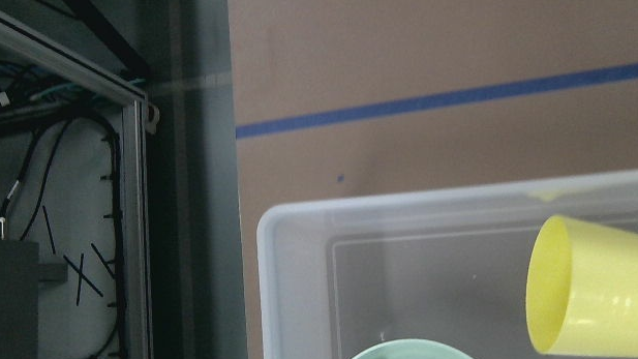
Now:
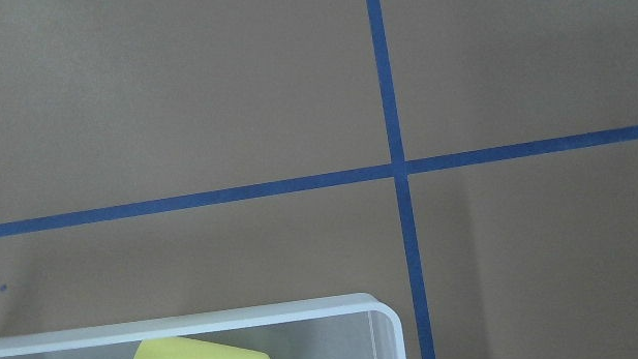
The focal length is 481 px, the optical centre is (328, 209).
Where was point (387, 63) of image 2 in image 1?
out of view
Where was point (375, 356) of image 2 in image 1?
out of view
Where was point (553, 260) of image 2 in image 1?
out of view
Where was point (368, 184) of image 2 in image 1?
out of view
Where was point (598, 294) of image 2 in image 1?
out of view
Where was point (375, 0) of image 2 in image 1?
out of view
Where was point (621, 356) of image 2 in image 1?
out of view
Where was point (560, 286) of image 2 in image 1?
out of view
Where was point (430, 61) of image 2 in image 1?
out of view
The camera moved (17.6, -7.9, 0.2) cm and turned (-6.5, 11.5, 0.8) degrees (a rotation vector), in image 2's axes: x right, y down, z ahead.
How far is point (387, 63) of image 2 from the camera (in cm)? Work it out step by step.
In image 1: out of view, so can't triangulate
Depth by eye ≈ 35.7 cm
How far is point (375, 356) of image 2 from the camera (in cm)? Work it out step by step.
In image 1: out of view, so can't triangulate
Depth by eye ≈ 35.0 cm
